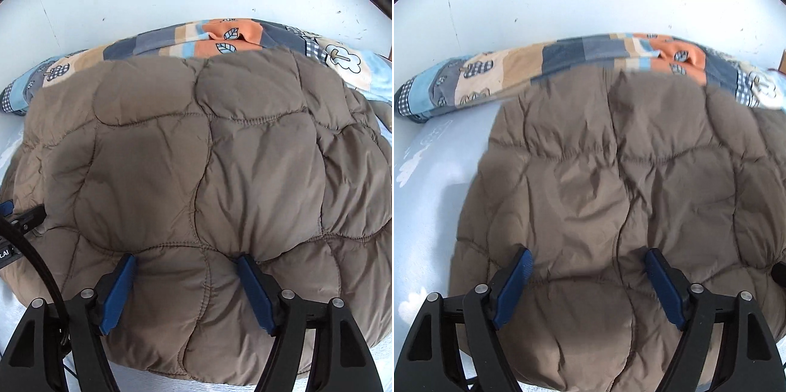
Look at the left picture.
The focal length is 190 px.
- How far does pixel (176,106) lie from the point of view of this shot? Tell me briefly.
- Depth: 13.5 centimeters.
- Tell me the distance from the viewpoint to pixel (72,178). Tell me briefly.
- Roughly 13.4 centimeters.
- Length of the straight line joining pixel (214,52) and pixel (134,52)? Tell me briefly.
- Around 22.1 centimeters, point to point.
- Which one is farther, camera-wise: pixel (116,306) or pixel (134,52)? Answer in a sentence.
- It would be pixel (134,52).
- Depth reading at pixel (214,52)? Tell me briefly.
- Looks like 35.7 centimeters.
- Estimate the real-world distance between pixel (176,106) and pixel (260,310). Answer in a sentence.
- It's about 14.8 centimeters.
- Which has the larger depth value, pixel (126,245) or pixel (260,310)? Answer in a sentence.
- Pixel (126,245), it's more distant.
